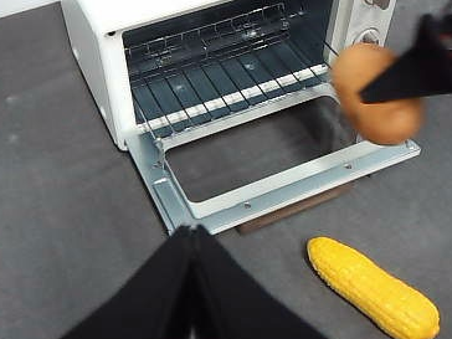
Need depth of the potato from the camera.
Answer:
~0.486 m
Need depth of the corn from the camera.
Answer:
~0.505 m
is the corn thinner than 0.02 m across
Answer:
No
